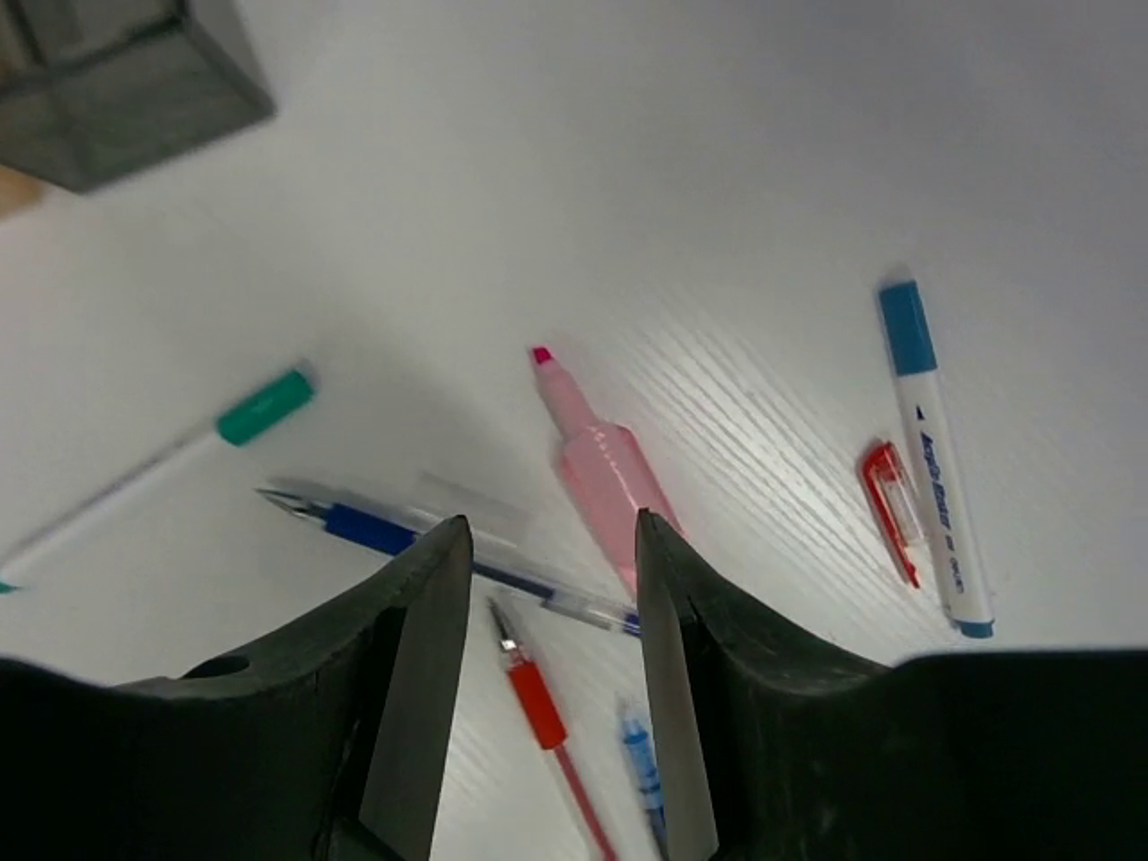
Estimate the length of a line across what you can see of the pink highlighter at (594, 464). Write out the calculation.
Physical span ≈ 2.7 cm
Edge pixels: (565, 481), (637, 441)
Span in pixels = √((637 - 565)² + (481 - 441)²) = 82 px
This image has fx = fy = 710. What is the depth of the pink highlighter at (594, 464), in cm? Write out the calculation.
Distance = focal length × physical span / span in pixels = 710 × 2.7 / 82 = 23.4 cm
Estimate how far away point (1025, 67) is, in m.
0.234
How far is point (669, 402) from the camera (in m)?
0.237
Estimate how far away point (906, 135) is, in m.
0.234
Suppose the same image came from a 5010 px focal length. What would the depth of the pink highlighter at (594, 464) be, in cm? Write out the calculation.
Distance = focal length × physical span / span in pixels = 5010 × 2.7 / 82 = 165.0 cm
